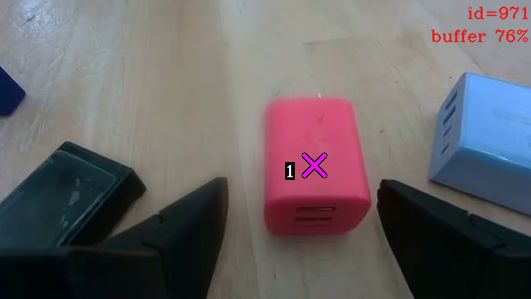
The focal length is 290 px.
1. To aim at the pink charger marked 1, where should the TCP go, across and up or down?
right 0.2 centimetres; up 1.9 centimetres
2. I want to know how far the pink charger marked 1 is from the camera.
8.5 centimetres
